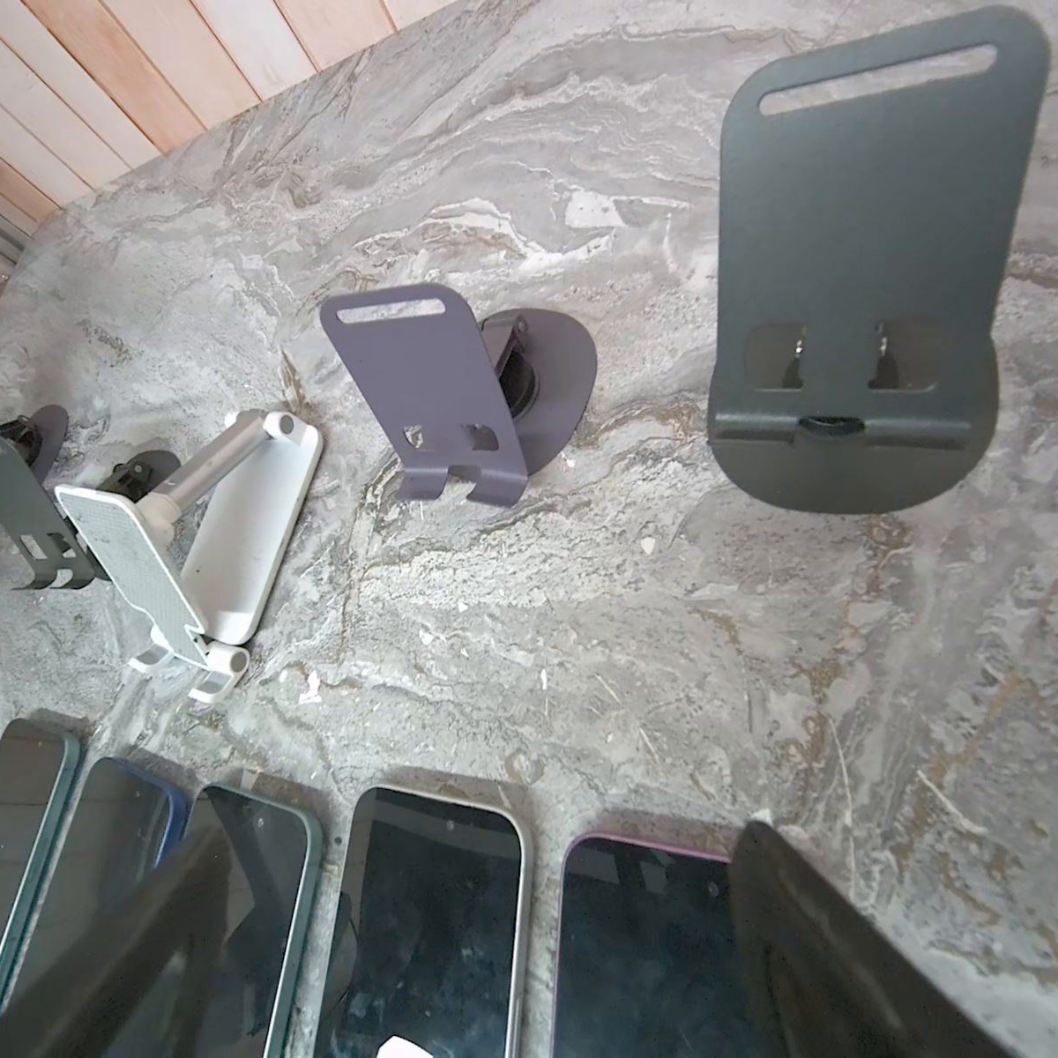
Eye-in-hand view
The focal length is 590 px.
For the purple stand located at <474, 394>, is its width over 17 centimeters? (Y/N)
N
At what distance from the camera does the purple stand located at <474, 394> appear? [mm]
Maybe 206 millimeters.
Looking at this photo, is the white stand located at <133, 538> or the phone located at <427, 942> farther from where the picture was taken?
The white stand lies farther out.
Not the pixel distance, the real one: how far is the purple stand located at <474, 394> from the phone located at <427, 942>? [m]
Somewhere around 0.170 meters.
